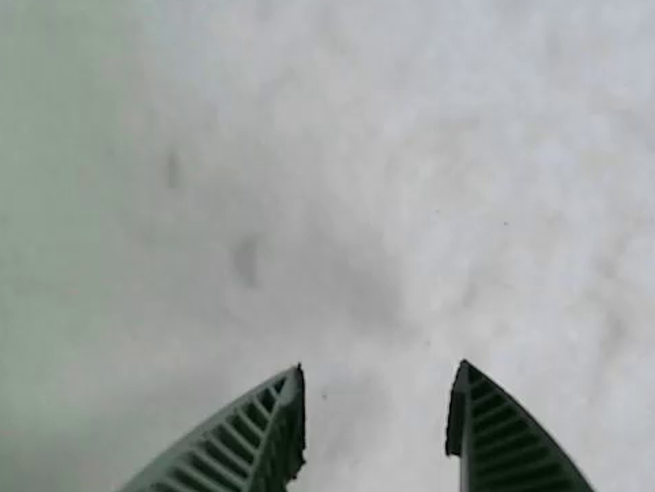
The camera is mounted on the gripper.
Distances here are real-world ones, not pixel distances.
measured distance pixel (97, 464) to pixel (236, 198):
2.8 inches.
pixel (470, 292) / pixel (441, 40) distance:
2.0 inches.
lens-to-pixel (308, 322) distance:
5.3 inches.
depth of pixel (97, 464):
5.6 inches.
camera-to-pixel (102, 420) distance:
5.5 inches.
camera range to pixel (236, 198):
5.1 inches.
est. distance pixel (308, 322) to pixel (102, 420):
2.1 inches.
